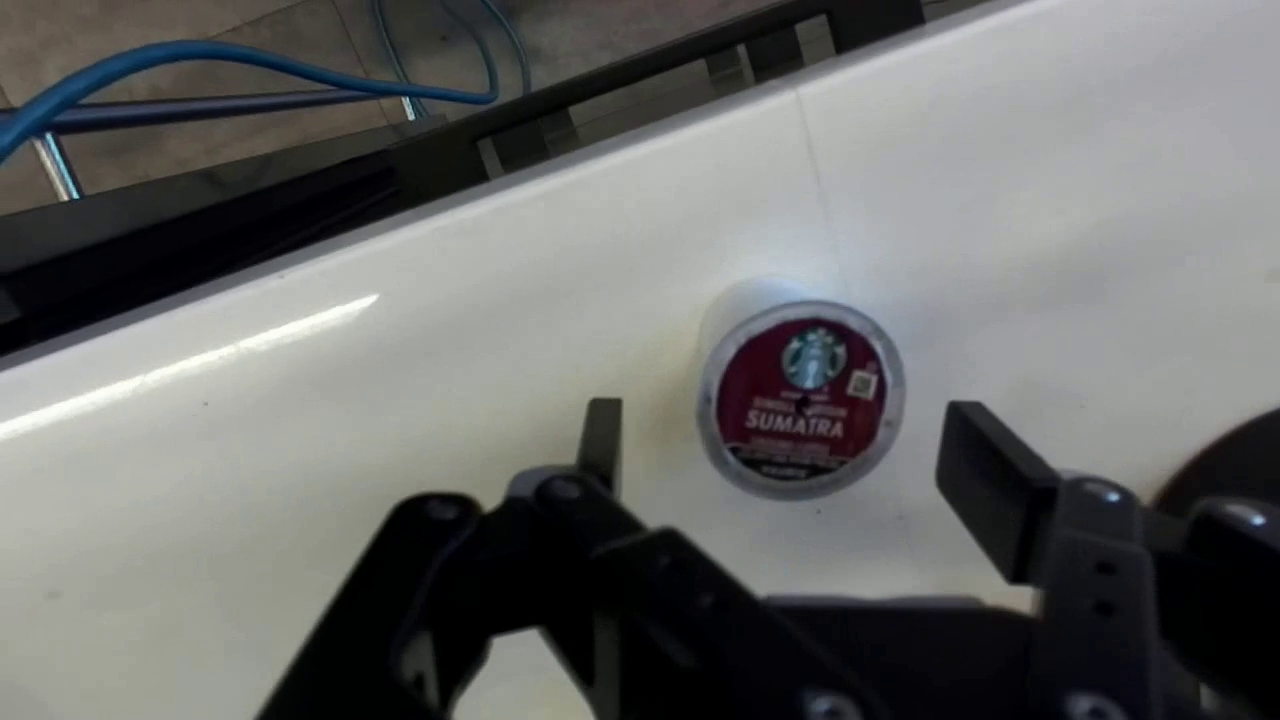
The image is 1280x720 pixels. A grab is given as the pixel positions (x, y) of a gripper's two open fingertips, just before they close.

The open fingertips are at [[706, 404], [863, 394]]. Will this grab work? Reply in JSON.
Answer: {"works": false, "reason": "too_narrow"}

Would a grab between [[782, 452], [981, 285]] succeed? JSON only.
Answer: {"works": false, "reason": "finger_hits_object"}

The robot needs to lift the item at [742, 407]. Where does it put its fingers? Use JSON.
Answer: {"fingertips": [[663, 439], [915, 310]]}

